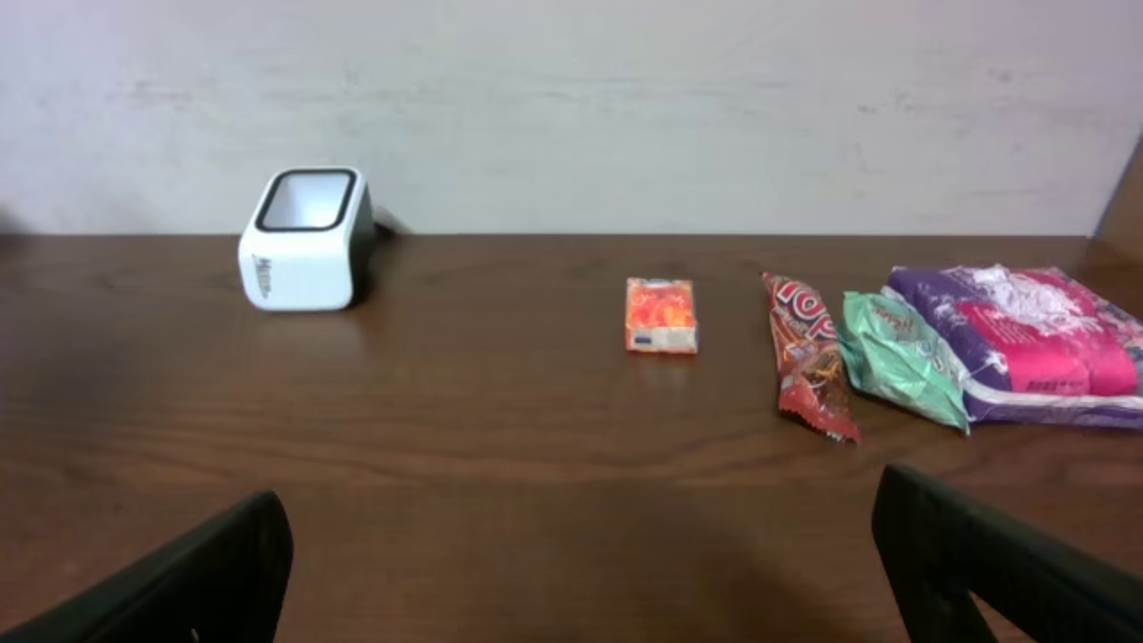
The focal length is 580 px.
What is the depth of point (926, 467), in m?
0.33
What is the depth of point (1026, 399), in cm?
33.8
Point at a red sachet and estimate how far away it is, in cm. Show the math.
Position in the image: (811, 367)
Endpoints: (776, 365), (837, 350)
Size in pixels = sqrt((837 - 776)^2 + (365 - 350)^2) = 63 px
Real size: about 4.3 cm
Distance from the camera = focal length * real size / size in pixels = 580 * 4.3 / 63 = 39.6 cm
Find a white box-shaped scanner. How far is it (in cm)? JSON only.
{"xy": [308, 238], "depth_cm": 45.1}
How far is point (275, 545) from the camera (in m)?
0.09
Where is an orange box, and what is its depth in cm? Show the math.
Position in the image: (661, 297)
Endpoints: (625, 316), (695, 316)
Size in pixels = 695 - 625 = 70 px
Real size: about 5.1 cm
Distance from the camera = focal length * real size / size in pixels = 580 * 5.1 / 70 = 42.3 cm
